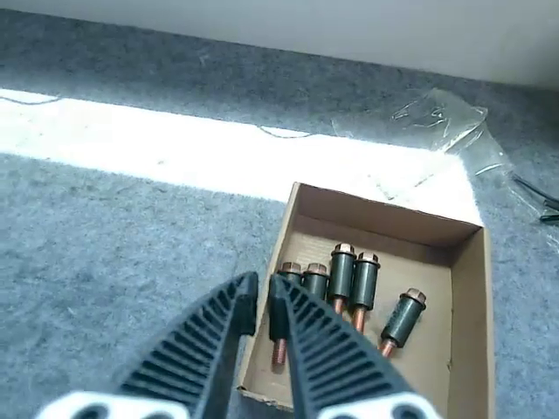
[request] More than 270 mm between the camera and pixel x=417, y=133?
[reply] yes
[request] More than 150 mm between the camera and pixel x=294, y=175?
[reply] yes
[request] More than 200 mm between the camera and pixel x=429, y=261?
[reply] yes
